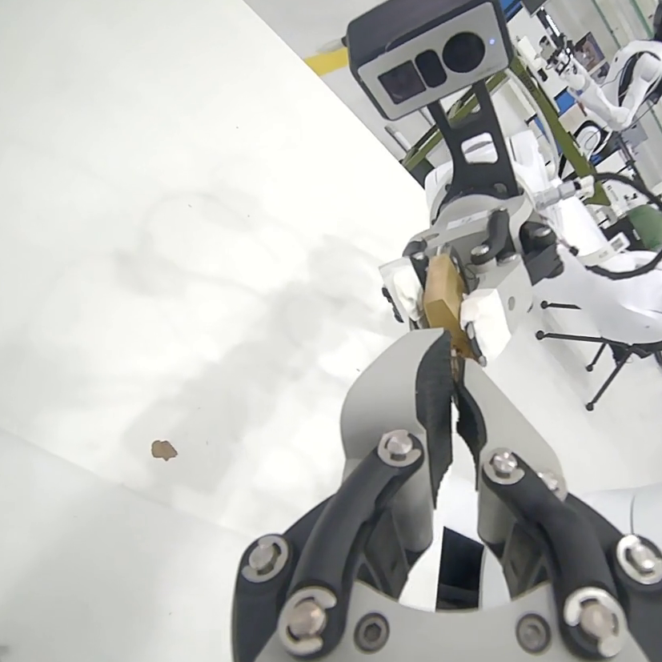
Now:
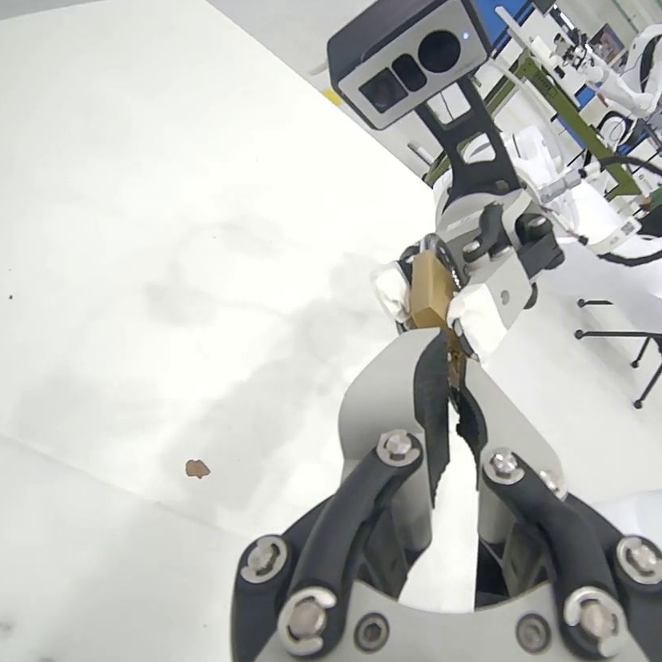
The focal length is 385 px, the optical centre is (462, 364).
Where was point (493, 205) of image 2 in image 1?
[500, 210]
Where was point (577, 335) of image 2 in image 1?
[538, 335]
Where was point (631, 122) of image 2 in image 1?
[606, 133]
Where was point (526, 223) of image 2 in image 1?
[531, 232]
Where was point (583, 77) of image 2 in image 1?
[565, 83]
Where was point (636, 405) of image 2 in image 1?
[588, 407]
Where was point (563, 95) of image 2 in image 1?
[544, 98]
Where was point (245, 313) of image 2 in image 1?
[218, 289]
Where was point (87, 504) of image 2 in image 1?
[45, 483]
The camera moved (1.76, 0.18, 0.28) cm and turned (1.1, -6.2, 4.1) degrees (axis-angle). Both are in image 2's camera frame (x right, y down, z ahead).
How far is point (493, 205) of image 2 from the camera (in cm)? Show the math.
In image 1: (500, 210)
Lens distortion: small
With the camera's turn undone = (500, 210) rotated by (-1.1, 6.2, -4.1) degrees = (531, 212)
Shift in x = 531 - 493 = 38 px
Pixels from centre = 531 - 462 = 69 px
Depth = (focal length · move right - pixels from centre · move ahead) / shift = (385 · 1.76 - 69 · 0.28) / 38 = (677.6 - 19.32) / 38 = 658.28 / 38 = 17.3 cm
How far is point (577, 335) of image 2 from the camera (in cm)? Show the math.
In image 1: (538, 335)
Lens distortion: small
With the camera's turn undone = (538, 335) rotated by (-1.1, 6.2, -4.1) degrees = (580, 335)
Shift in x = 580 - 577 = 3 px, too small to triangulate
Depth ≈ 250.3 cm
